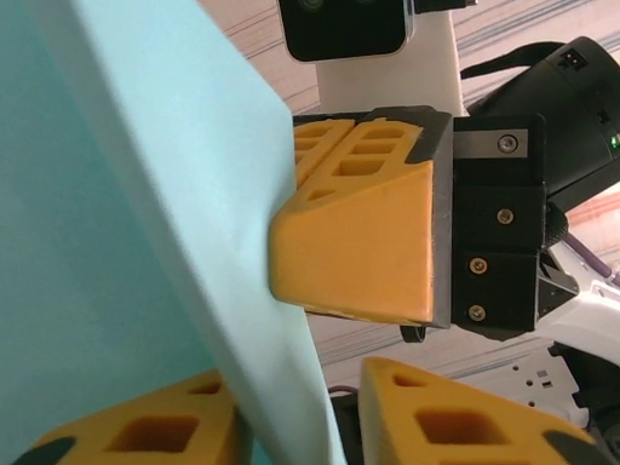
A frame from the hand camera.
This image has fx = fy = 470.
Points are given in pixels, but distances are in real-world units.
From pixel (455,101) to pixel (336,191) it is 9 centimetres.
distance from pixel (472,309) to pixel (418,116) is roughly 6 centimetres
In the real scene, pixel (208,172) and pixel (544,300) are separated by 26 centimetres, point to point.
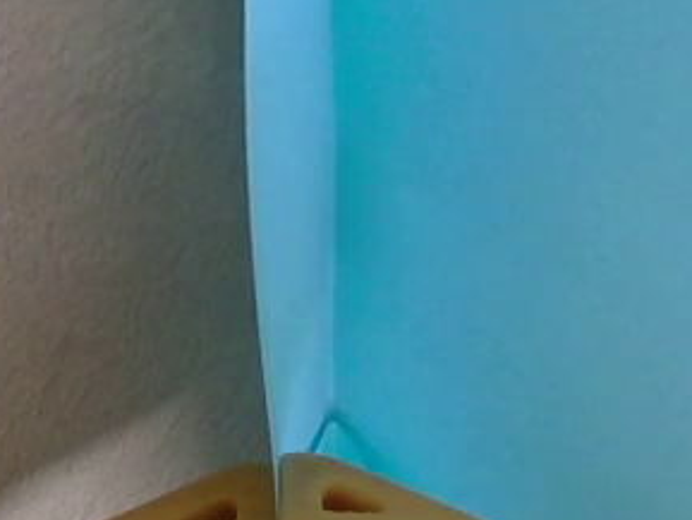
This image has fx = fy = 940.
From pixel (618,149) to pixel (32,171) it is 6 centimetres.
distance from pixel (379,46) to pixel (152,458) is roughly 5 centimetres
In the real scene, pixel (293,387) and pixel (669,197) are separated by 5 centimetres, point to point.
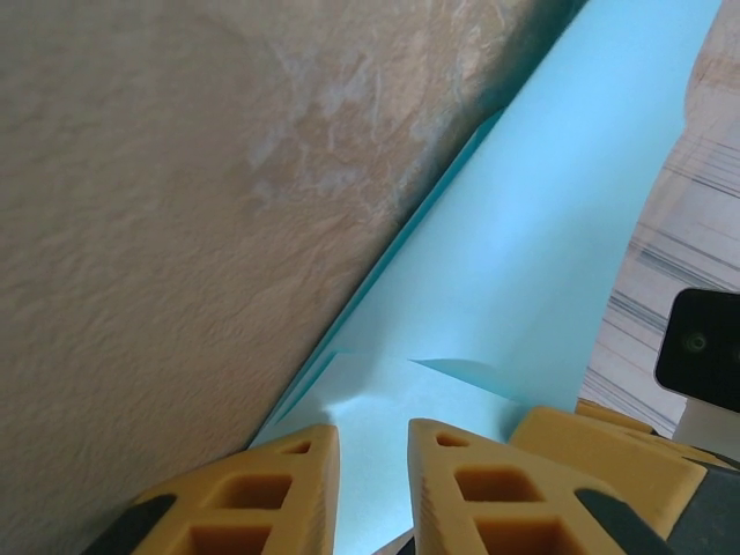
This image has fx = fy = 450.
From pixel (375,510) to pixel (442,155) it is 9 centimetres.
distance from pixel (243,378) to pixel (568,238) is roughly 10 centimetres
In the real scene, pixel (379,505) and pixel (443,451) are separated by 5 centimetres, point to point.
